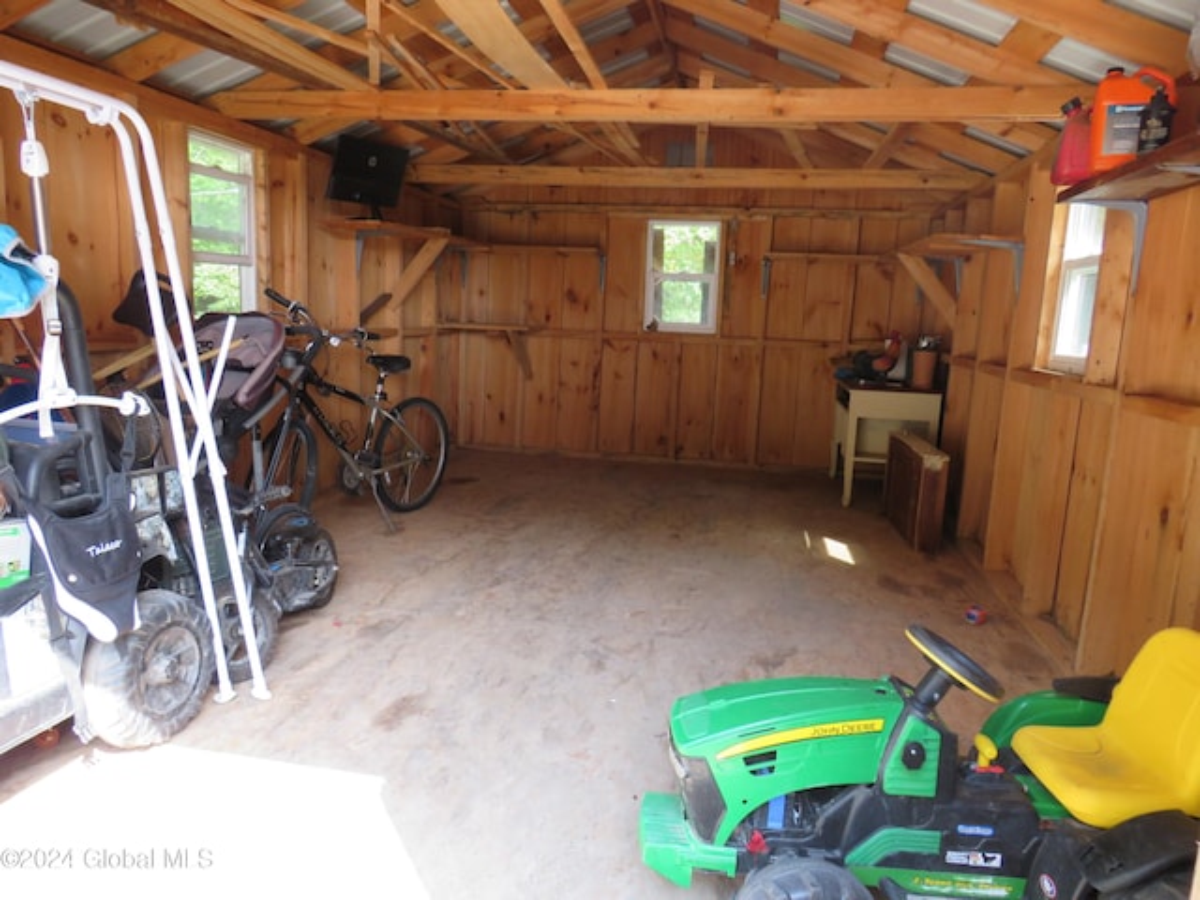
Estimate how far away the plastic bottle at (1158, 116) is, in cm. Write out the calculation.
Endpoints: (1160, 87), (1147, 153)
Physical span ≈ 21.0 cm
Apparent span = √((1160 − 1147)² + (153 − 87)²) = 67 px
Focal length ≈ 800 px
Distance = focal length × physical span / apparent span = 800 × 21.0 / 67 = 250.7 cm
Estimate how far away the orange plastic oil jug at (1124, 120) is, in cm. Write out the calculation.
Endpoints: (1113, 68), (1112, 170)
Physical span ≈ 32.3 cm
Apparent span = √((1113 − 1112)² + (170 − 68)²) = 102 px
Distance = focal length × physical span / apparent span = 800 × 32.3 / 102 = 253.3 cm
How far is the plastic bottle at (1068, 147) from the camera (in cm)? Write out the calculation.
Endpoints: (1071, 98), (1070, 186)
Physical span ≈ 30.0 cm
Apparent span = √((1071 − 1070)² + (186 − 98)²) = 88 px
Distance = focal length × physical span / apparent span = 800 × 30.0 / 88 = 272.7 cm
